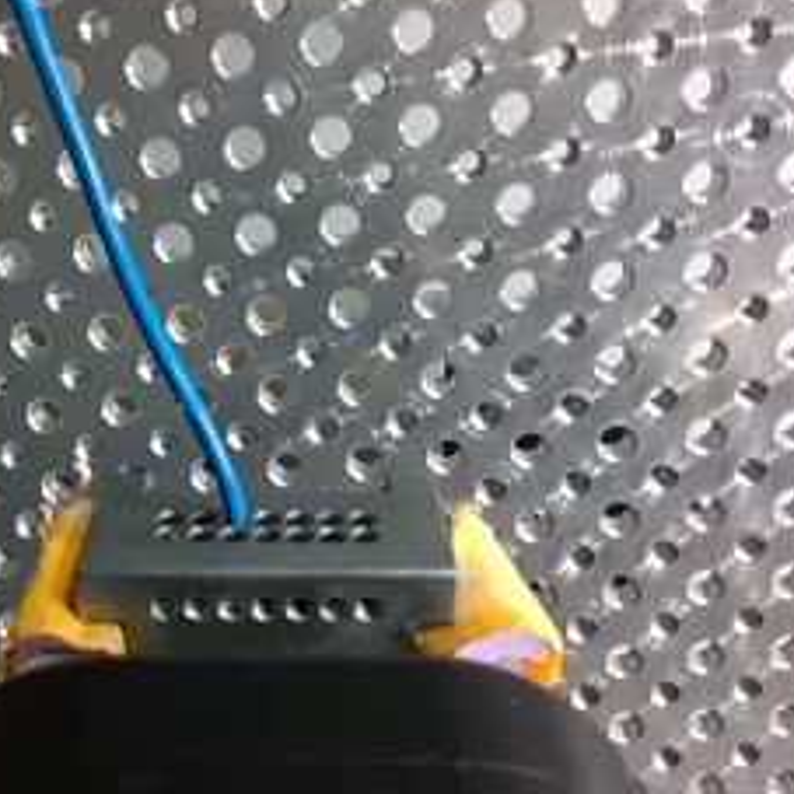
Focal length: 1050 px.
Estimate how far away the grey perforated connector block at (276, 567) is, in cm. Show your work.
True size ≈ 4.0 cm
Endpoints: (82, 565), (453, 570)
Apparent size = √((453 − 82)² + (570 − 565)²) = 371 px
Depth = focal length × true size ÷ apparent size = 1050 × 4.0 ÷ 371 = 11.3 cm
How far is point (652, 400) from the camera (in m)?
0.25
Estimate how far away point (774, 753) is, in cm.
27.6
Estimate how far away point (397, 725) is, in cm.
7.7
